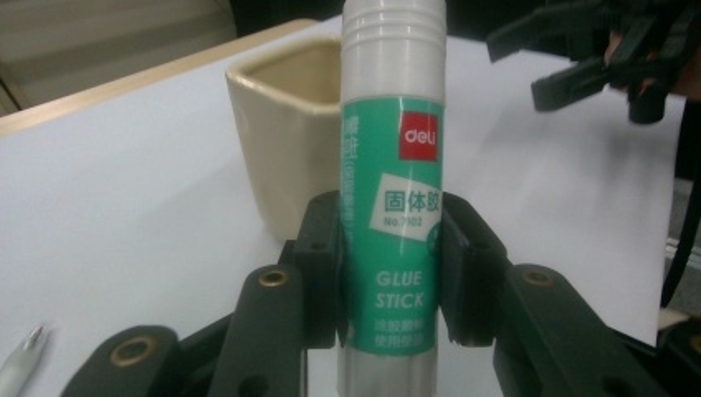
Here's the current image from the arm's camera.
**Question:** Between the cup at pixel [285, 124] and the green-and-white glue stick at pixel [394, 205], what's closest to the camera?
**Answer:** The green-and-white glue stick

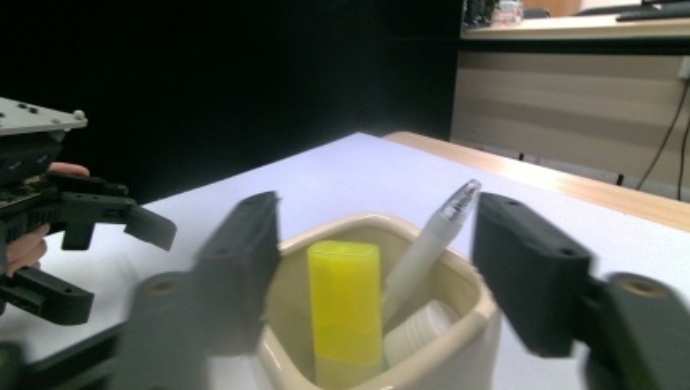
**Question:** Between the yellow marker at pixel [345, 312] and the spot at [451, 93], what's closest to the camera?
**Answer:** The yellow marker at pixel [345, 312]

